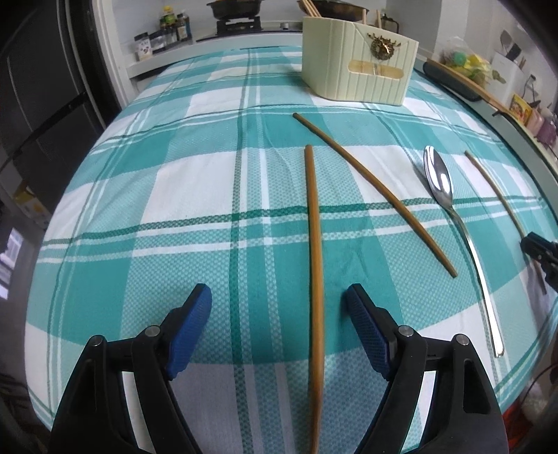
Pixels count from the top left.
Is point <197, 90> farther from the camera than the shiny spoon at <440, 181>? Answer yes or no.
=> yes
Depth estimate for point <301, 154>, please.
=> 18.3 centimetres
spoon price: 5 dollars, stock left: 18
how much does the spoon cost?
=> 5 dollars
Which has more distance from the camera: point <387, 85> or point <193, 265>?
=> point <387, 85>
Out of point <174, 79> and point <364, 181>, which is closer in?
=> point <364, 181>
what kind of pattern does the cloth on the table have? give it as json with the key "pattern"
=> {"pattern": "checked"}
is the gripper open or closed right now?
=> it's open
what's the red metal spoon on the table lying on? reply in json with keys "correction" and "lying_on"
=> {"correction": "the metal spoon is silver, not red", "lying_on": "a tablecloth"}
